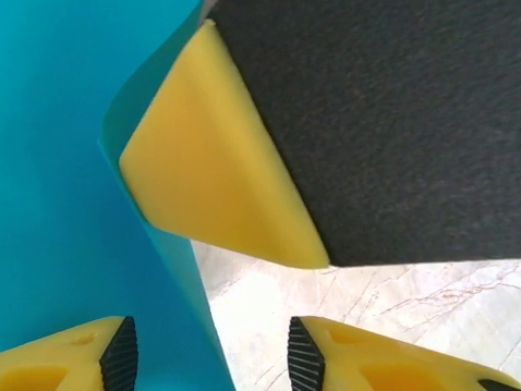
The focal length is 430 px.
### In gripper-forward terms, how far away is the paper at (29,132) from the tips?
23 mm ahead.

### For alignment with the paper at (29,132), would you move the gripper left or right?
I'm going with left.

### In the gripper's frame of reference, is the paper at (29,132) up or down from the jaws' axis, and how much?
Roughly 39 mm up.

